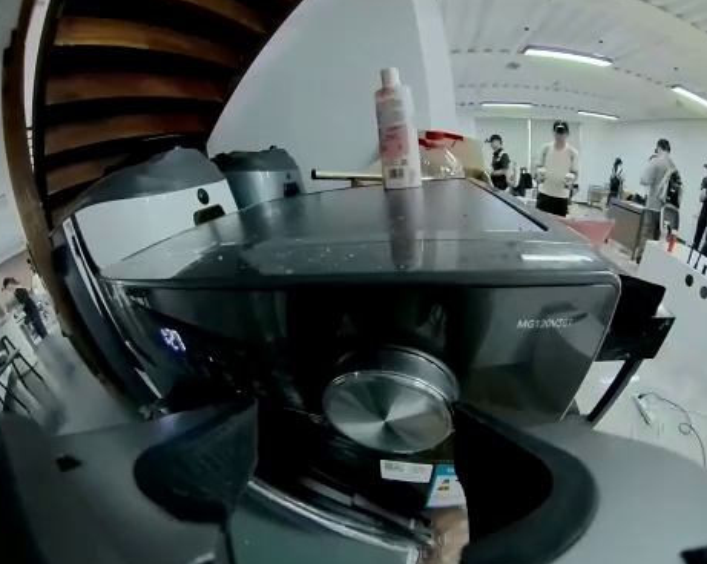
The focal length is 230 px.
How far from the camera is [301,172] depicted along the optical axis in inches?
59.82

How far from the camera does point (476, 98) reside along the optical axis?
3.933 meters

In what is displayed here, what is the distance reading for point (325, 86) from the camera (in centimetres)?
120.2

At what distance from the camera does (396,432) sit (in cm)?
9.8

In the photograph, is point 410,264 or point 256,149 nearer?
point 410,264

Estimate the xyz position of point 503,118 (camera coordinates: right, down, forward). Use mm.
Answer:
(3300, -3612, 3996)

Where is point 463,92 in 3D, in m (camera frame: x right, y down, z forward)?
(2.288, -3.938, 3.794)

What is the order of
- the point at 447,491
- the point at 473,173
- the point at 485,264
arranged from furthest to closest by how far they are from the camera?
the point at 473,173 > the point at 447,491 > the point at 485,264

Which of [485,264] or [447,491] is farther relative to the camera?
[447,491]

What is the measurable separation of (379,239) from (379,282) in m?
0.034

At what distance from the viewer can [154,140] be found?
49.6cm

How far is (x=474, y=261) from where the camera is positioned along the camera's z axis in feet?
0.325

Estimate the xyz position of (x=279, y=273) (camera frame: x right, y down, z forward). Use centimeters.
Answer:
(-3.7, -0.4, 11.4)

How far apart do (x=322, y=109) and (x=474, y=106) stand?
4829mm

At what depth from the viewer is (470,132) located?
14.438 ft

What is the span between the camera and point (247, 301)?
123 mm

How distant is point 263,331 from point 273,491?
17.6cm

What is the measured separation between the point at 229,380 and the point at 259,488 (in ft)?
0.413

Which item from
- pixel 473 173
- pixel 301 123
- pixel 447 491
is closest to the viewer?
pixel 447 491

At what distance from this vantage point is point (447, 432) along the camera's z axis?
0.305 ft

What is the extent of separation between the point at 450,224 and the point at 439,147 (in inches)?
30.16

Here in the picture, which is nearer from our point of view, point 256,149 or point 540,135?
point 256,149

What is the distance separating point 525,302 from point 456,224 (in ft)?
0.214
